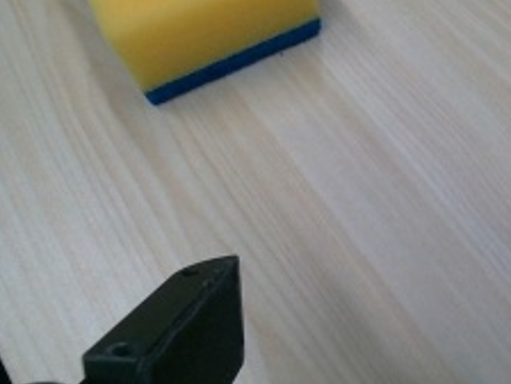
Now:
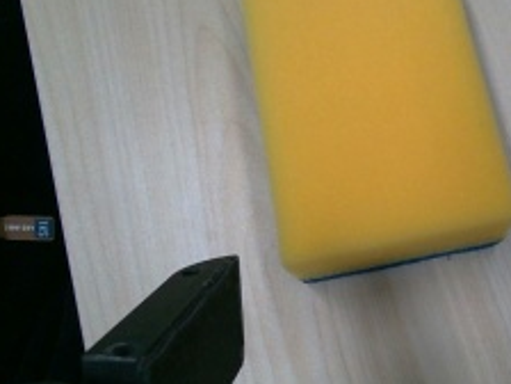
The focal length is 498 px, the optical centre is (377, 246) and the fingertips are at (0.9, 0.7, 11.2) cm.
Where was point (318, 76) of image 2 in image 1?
out of view
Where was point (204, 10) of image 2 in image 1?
out of view
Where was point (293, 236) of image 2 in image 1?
[110, 13]
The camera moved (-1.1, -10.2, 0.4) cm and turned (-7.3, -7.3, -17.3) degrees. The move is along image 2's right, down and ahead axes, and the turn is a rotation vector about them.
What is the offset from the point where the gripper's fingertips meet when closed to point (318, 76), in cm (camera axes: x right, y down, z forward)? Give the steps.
Same point in image 1: out of view, so can't triangulate
Depth by eye ≈ 15.1 cm
Right of the camera = (x - centre x) · depth / focal length = (318 - 377) · 15.1 / 498 = -1.8 cm
Down from the camera = (y - centre y) · depth / focal length = (76 - 246) · 15.1 / 498 = -5.2 cm
Offset = (right, down, depth) - fingertips = (-1.8, -5.2, 15.1) - (0.9, 0.7, 11.2) = (-2.7, -5.9, 3.9) cm
Would closing now pinch that exact spot? no
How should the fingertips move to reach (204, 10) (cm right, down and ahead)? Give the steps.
Same point in image 1: out of view, so can't triangulate
Depth by eye ≈ 19.8 cm
Right of the camera ≈ -7.0 cm
Down from the camera ≈ -9.5 cm
Offset = (right, down, depth) - fingertips = (-7.0, -9.5, 19.8) - (0.9, 0.7, 11.2) = (-7.9, -10.2, 8.6) cm
Would closing now pinch that exact spot? no
